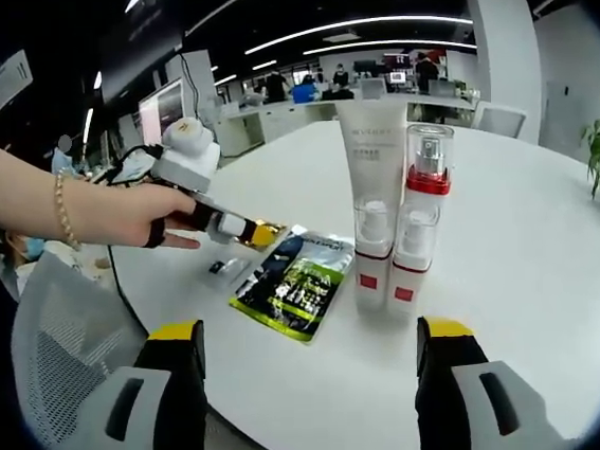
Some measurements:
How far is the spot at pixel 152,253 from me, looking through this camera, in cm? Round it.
approx. 38 cm
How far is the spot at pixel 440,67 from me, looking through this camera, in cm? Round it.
approx. 329 cm
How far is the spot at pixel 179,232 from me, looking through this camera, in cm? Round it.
approx. 42 cm
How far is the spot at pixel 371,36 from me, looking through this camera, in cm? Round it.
approx. 357 cm
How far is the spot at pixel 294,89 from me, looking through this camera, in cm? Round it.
approx. 251 cm
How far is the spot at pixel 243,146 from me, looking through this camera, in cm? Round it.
approx. 369 cm
